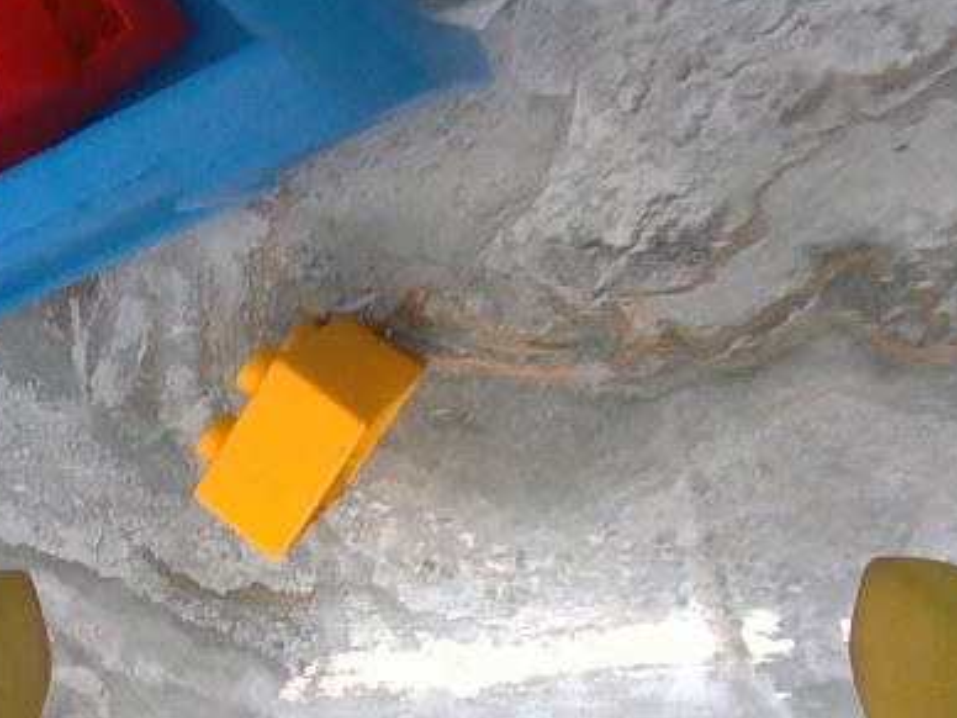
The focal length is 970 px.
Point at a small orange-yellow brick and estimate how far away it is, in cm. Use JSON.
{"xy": [302, 433], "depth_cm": 15.7}
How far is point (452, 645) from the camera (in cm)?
19.2
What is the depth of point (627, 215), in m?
0.17
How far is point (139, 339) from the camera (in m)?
0.20
